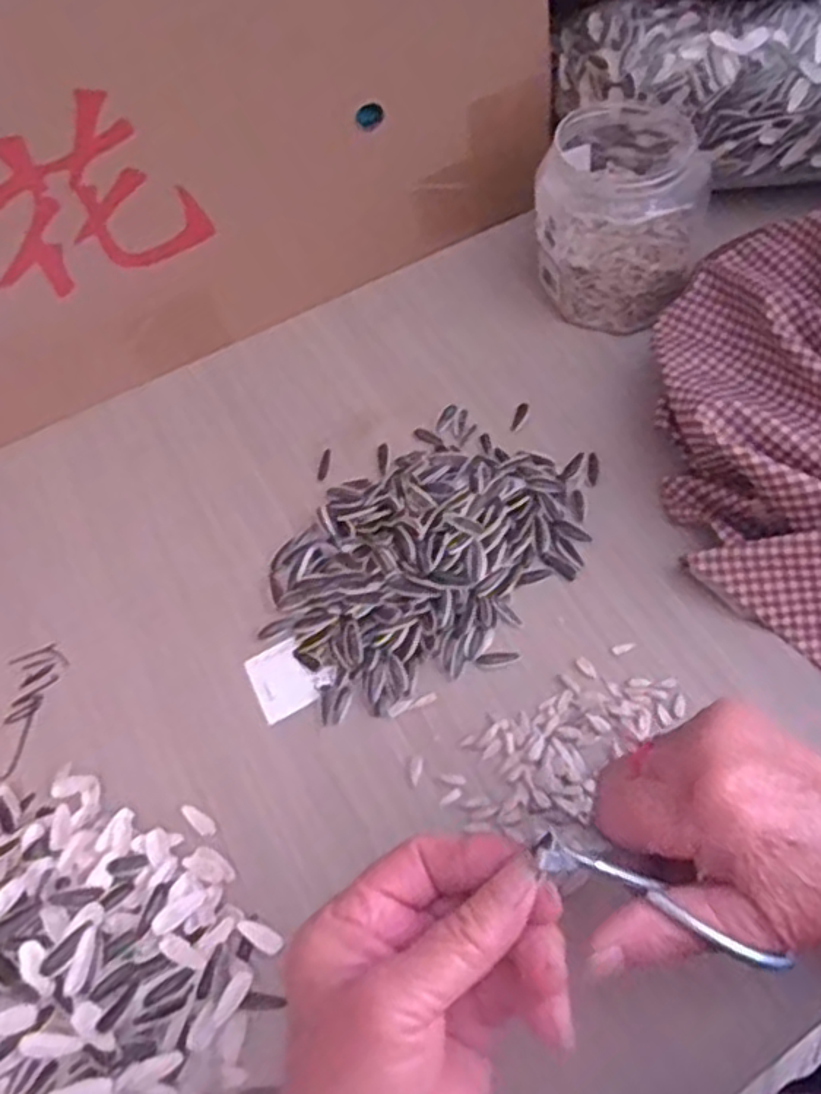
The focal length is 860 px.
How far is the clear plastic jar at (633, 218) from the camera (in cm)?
56.8
